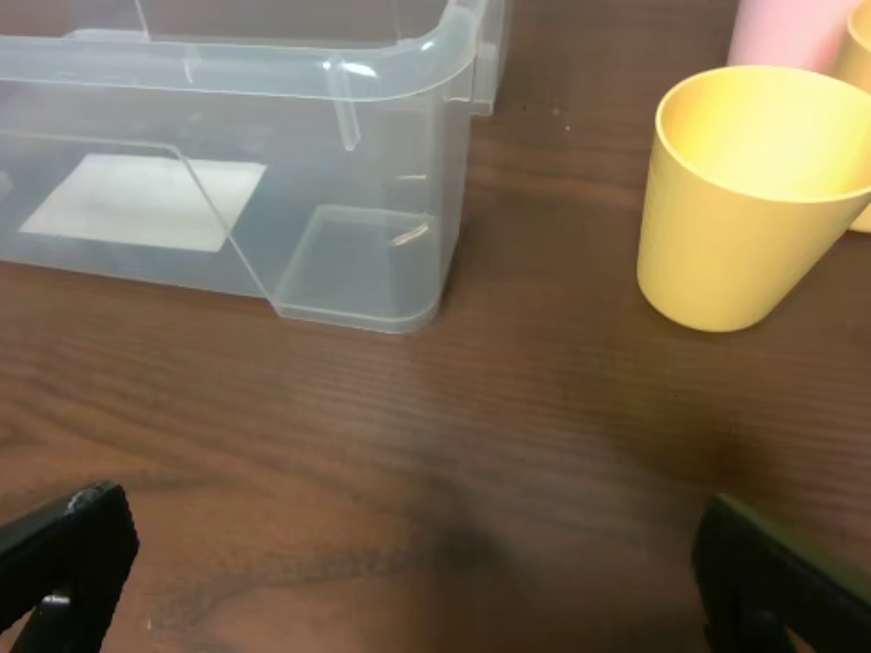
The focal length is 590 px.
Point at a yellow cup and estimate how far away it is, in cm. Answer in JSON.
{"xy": [779, 151], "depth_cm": 22.5}
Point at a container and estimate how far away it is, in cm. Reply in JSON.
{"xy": [198, 144], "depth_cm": 18.6}
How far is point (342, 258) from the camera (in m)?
0.222
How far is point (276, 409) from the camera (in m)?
0.241
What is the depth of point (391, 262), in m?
0.218
